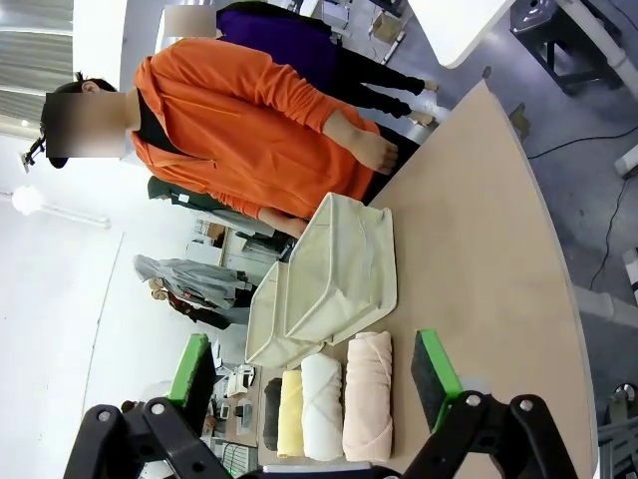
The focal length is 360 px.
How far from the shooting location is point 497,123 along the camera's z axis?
0.468m

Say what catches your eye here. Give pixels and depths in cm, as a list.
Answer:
- white roll (321, 404): 66.3 cm
- pink roll (369, 408): 51.8 cm

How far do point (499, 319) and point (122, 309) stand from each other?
18.042 ft

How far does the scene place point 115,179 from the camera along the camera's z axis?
16.050 feet

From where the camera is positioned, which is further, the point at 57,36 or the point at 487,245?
the point at 57,36

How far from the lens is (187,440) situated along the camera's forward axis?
0.079m

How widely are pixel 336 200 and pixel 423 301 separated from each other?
0.812ft

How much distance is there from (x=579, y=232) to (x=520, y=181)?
0.977 meters

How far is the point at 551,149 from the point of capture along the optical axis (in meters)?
1.277

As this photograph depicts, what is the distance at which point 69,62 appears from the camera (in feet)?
8.821

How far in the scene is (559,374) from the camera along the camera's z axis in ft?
0.980

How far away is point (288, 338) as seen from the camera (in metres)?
0.809

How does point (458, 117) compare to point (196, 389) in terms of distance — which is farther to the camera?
point (458, 117)

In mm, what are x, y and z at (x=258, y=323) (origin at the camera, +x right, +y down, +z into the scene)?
(-194, 237, 1096)

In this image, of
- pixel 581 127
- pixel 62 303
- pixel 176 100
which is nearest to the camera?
pixel 176 100

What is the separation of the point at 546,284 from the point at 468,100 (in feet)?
1.155

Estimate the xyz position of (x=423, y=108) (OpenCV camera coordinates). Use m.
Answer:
(0.723, -0.985, 2.360)

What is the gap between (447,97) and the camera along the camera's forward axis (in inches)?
82.55
